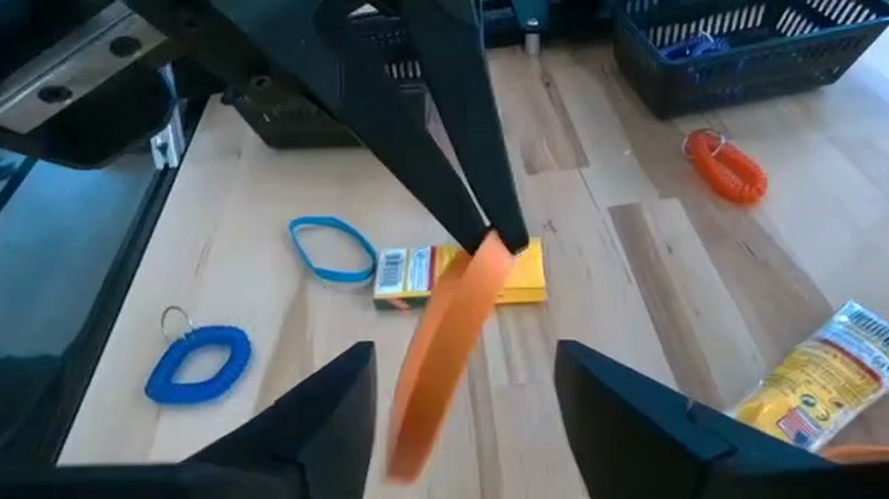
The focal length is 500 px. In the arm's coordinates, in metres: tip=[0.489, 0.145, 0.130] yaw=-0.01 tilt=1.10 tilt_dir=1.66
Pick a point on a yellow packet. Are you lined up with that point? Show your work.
Yellow packet: pixel (842, 367)
Where the gripper would land if lowered vertically: (477, 358)
Gap right in the image ≈ 0.144 m
Gap up in the image ≈ 0.050 m
Image right, in the arm's axes = (cos(yaw), sin(yaw)) = (cos(-0.01), sin(-0.01)) = (1.000, -0.010)
Image up, in the arm's axes = (-sin(yaw), cos(yaw)) = (0.010, 1.000)
Move = gap right × image right + gap up × image up = 0.144 × (1.000, -0.010) + 0.050 × (0.010, 1.000) = (0.144, 0.049) m
Target = tip + move = (0.489, 0.145) + (0.144, 0.049) = (0.633, 0.194) m
Distance to move = √(0.144² + 0.049²) = 0.152 m
Lined up (within 0.02 m)? 0.152 ≥ 0.02, so no
